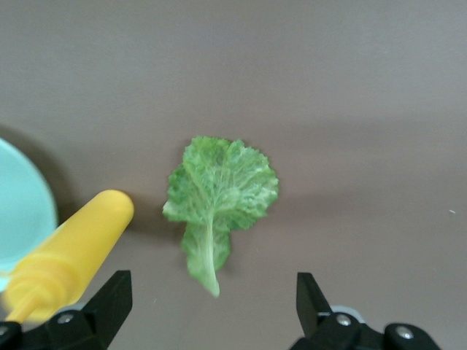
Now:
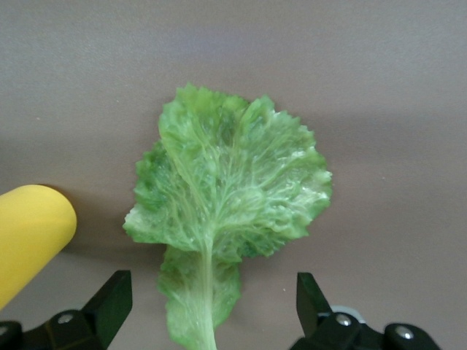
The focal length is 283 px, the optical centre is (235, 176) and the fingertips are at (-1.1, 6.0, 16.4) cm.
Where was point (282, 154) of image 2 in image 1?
[250, 169]
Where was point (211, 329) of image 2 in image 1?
[213, 269]
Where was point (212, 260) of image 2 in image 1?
[213, 230]
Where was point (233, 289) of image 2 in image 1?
[225, 248]
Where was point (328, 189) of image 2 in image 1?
[277, 188]
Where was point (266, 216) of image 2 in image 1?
[242, 204]
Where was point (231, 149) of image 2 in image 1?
[222, 167]
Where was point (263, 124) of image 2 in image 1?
[238, 154]
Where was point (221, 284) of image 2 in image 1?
[218, 245]
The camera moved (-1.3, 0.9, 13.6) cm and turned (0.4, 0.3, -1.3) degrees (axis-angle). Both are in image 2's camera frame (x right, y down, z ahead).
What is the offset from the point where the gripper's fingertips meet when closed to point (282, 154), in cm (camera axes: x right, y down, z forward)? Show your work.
Match in image 1: (250, 169)
Lens distortion: small
Without the rotation = (250, 169) rotated by (-0.4, -0.3, 1.3) degrees = (249, 171)
Disparity in x = 249 - 282 = -33 px
Pixels from centre = 249 - 235 = 14 px
Depth = (focal length · move right - pixels from centre · move ahead) / disparity = (283 · (-1.3) - 14 · 13.6) / (-33) = (-367.9 - 190.4) / (-33) = -558.3 / (-33) = 16.9 cm
Right of the camera = (x - centre x) · depth / focal length = (282 - 235) · 16.9 / 283 = 2.8 cm
Down from the camera = (y - centre y) · depth / focal length = (154 - 176) · 16.9 / 283 = -1.3 cm
Offset = (right, down, depth) - fingertips = (2.8, -1.3, 16.9) - (-1.1, 6.0, 16.4) = (3.9, -7.3, 0.5) cm
Would the fingertips close on that exact spot? no
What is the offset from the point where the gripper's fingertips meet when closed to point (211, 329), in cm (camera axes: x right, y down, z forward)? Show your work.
Match in image 1: (213, 269)
Lens distortion: small
Without the rotation = (213, 269) rotated by (-0.4, -0.3, 1.3) degrees = (209, 271)
Disparity in y = 271 - 329 = -58 px
Pixels from centre = 271 - 176 = 95 px
Depth = (focal length · move down - pixels from centre · move ahead) / disparity = (283 · 0.9 - 95 · 13.6) / (-58) = (254.7 - 1292) / (-58) = -1037.3 / (-58) = 17.9 cm
Right of the camera = (x - centre x) · depth / focal length = (211 - 235) · 17.9 / 283 = -1.5 cm
Down from the camera = (y - centre y) · depth / focal length = (329 - 176) · 17.9 / 283 = 9.7 cm
Offset = (right, down, depth) - fingertips = (-1.5, 9.7, 17.9) - (-1.1, 6.0, 16.4) = (-0.4, 3.7, 1.5) cm
Would the fingertips close on that exact spot? no
